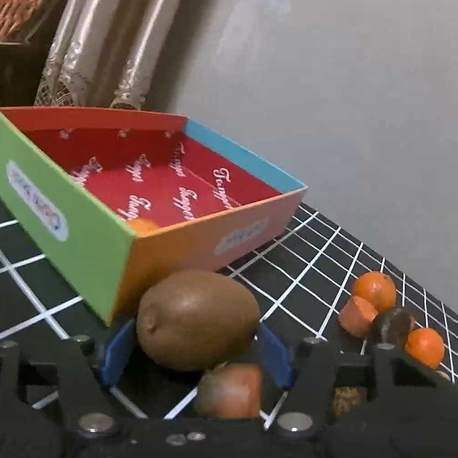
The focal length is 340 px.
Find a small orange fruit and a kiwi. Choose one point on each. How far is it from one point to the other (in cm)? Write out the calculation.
Small orange fruit: at (424, 344), depth ≈ 20.7 cm
Kiwi: at (198, 319), depth ≈ 12.0 cm
Offset in the image plane ≈ 18.0 cm
Depth offset = 20.7 − 12.0 = 8.7 cm
Straight-line distance = √(offset in the image plane² + depth offset²) = √(18.0² + 8.7²) = 20.0 cm
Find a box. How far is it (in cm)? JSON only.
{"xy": [127, 199], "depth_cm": 27.2}
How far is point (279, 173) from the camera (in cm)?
32.7
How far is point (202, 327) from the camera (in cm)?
12.0
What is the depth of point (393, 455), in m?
0.042
